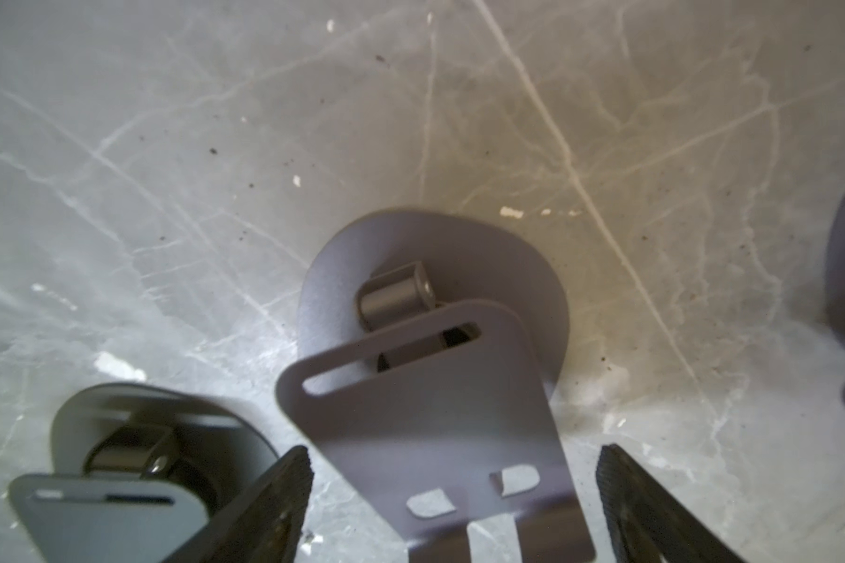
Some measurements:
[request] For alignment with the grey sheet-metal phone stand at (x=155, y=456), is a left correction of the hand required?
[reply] Yes
